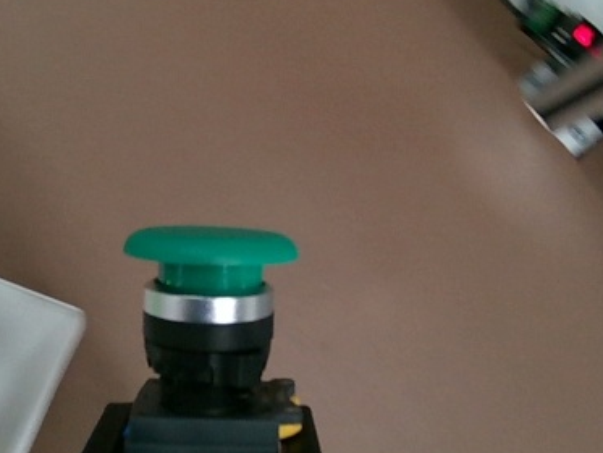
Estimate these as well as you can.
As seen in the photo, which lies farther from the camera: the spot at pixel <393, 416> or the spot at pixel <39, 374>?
spot at pixel <393, 416>

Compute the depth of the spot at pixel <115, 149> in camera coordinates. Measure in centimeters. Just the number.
44.0

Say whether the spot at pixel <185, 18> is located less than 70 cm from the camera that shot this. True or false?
True

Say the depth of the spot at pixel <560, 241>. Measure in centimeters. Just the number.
51.3

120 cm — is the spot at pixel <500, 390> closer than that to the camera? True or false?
True

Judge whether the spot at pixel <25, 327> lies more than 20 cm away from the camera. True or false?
True

